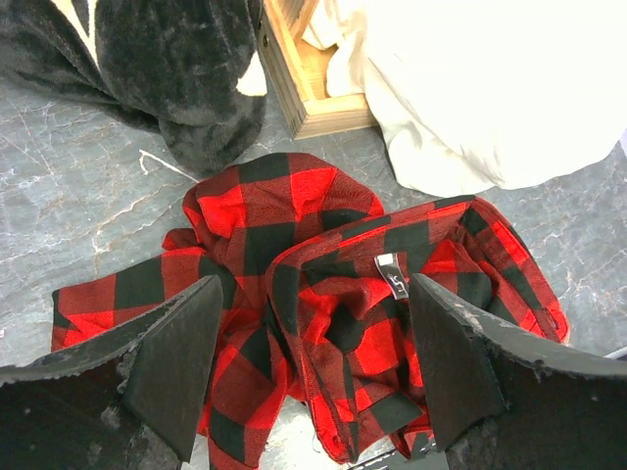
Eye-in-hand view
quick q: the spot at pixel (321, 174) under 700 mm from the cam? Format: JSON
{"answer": true}
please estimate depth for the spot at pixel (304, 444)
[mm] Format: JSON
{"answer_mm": 343}
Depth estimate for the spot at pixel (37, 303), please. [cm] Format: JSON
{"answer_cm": 30.1}
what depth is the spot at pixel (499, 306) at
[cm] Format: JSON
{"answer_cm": 26.8}
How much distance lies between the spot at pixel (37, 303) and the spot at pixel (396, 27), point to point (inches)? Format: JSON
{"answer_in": 15.4}
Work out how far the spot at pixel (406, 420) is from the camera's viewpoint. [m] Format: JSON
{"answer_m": 0.296}
